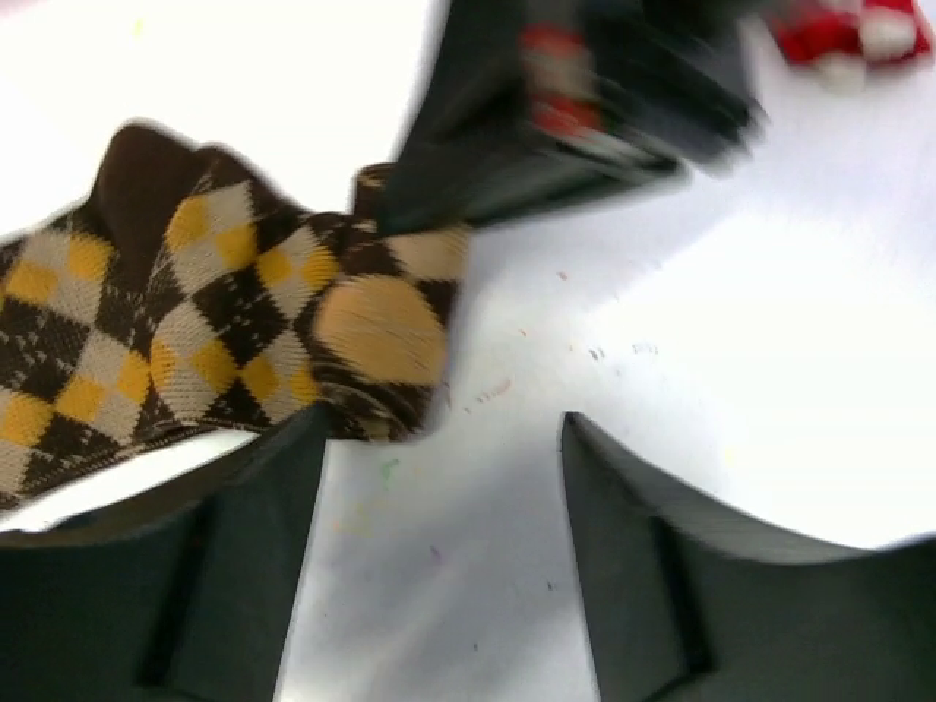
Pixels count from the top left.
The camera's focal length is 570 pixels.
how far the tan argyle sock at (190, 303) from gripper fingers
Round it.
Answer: Roughly 8 cm
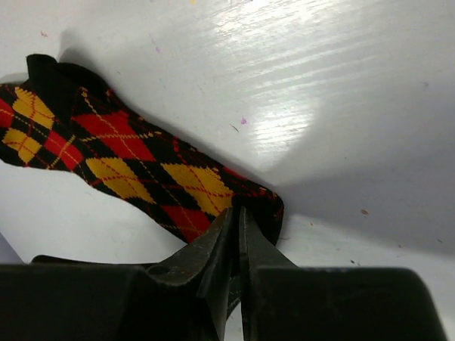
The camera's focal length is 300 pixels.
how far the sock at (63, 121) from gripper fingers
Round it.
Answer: Roughly 13 cm
